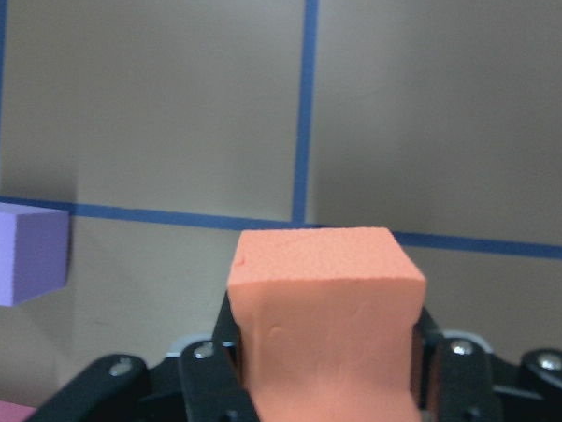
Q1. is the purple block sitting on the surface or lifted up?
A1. sitting on the surface

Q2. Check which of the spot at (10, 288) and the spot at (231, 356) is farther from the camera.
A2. The spot at (10, 288).

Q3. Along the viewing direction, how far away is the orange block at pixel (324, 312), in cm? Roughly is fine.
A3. Approx. 13 centimetres.

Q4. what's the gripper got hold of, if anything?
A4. it's holding an orange block between its black fingers.

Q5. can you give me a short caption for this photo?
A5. a robot gripper holds an orange block above a greyish surface marked with blue lines, with a purple block off to the left.

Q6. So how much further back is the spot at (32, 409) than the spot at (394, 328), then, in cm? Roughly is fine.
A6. Approx. 20 centimetres.

